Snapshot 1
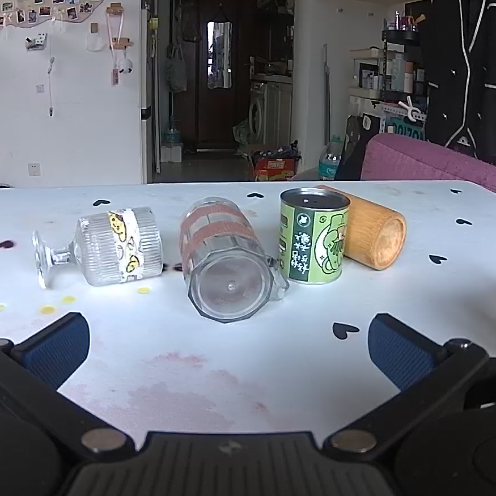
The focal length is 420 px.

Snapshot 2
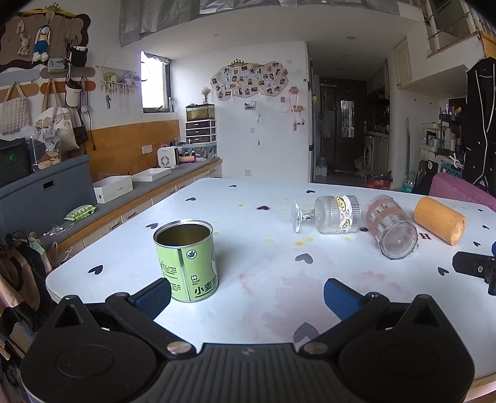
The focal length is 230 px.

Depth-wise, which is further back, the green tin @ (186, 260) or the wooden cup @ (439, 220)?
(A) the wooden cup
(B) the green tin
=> (A) the wooden cup
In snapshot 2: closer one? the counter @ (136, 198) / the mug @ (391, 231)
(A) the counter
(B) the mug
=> (B) the mug
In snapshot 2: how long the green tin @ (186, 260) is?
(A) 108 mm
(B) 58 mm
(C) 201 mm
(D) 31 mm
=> (A) 108 mm
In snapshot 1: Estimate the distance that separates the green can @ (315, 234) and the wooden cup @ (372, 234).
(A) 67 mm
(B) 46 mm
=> (A) 67 mm
